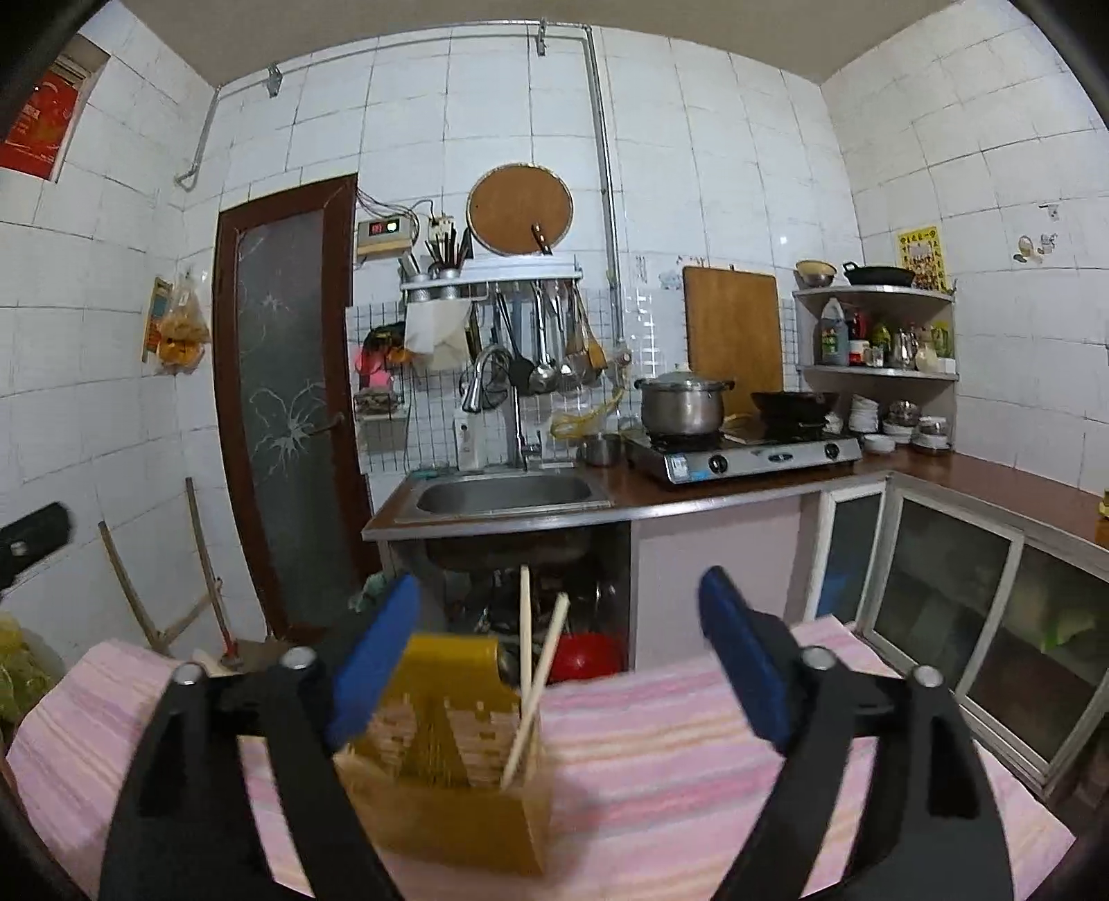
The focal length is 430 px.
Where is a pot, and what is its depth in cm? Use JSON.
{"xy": [683, 405], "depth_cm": 111.7}
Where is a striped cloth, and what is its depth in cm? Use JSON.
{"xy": [664, 777], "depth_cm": 26.4}
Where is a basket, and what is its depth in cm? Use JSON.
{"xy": [448, 698], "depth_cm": 23.5}
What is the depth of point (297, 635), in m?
1.510
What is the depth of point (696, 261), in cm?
145.2
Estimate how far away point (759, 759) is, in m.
0.261
